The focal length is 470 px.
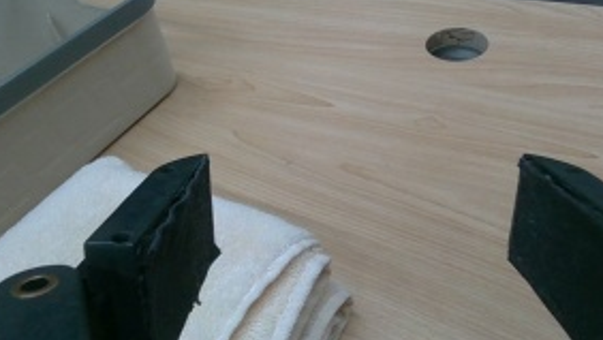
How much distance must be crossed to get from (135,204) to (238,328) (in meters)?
0.121

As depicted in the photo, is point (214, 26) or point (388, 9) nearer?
point (388, 9)

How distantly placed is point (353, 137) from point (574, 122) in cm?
14.0

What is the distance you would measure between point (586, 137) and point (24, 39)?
48.4cm

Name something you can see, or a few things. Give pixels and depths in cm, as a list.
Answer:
- towel [257,326]: 18.4 cm

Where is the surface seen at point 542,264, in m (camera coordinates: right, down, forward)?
(0.045, 0.017, 0.084)

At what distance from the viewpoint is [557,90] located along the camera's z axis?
308mm

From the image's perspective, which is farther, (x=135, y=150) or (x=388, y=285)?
(x=135, y=150)

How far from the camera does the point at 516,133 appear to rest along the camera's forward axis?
0.289m

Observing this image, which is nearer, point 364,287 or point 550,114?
point 364,287

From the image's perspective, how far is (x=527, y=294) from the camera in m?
0.217

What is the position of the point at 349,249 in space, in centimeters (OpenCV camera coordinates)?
(2.7, 4.3, 25.4)

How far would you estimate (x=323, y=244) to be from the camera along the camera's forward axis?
259 mm

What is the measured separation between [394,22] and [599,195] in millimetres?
362

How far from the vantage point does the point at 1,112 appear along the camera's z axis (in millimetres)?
275

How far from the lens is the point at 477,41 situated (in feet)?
1.194

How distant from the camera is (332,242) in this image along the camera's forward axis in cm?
25.9

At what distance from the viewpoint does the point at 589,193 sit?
0.075 meters
